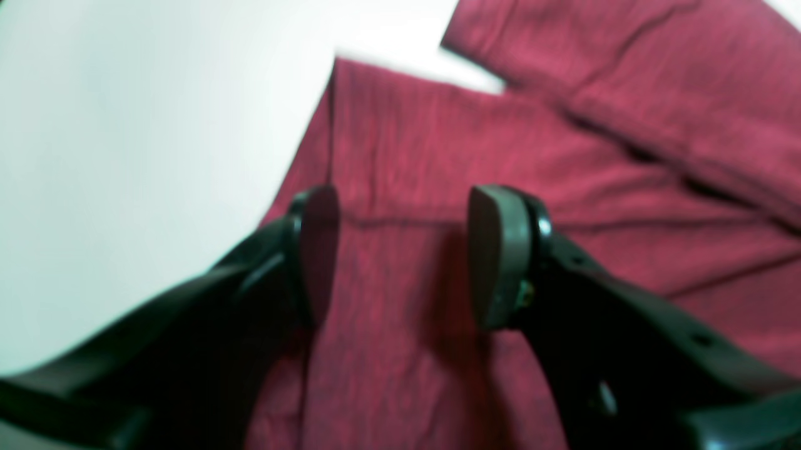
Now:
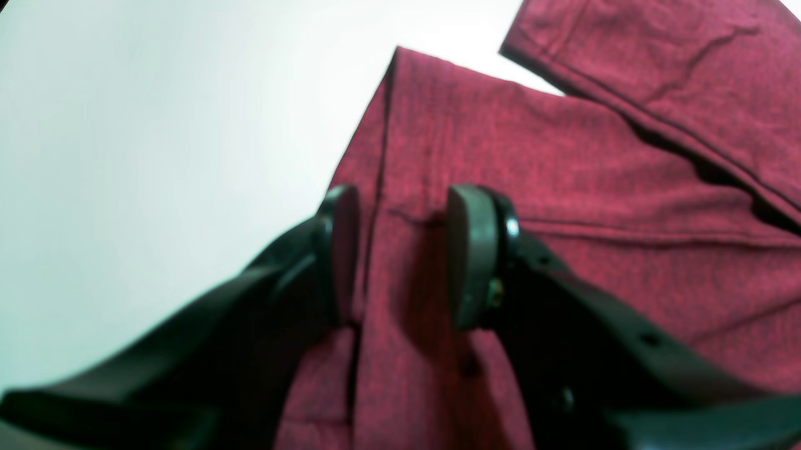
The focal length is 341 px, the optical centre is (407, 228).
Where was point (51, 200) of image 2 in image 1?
[11, 225]
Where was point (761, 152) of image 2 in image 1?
[695, 128]
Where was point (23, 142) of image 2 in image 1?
out of view
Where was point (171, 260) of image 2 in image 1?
[128, 275]
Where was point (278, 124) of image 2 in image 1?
[225, 136]
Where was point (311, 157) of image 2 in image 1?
[259, 165]
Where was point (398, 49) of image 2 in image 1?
[336, 54]
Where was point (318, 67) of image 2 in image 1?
[262, 77]
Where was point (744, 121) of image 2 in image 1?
[679, 99]
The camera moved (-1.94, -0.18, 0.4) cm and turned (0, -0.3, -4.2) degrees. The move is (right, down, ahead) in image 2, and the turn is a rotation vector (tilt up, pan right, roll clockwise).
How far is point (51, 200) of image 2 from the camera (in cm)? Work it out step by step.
Match in image 1: (11, 225)
Lens distortion: too large to triangulate
Depth by eye ≈ 12.9 cm
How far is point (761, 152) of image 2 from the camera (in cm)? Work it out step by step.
Match in image 1: (695, 128)
Lens distortion: too large to triangulate
Depth by eye ≈ 13.3 cm
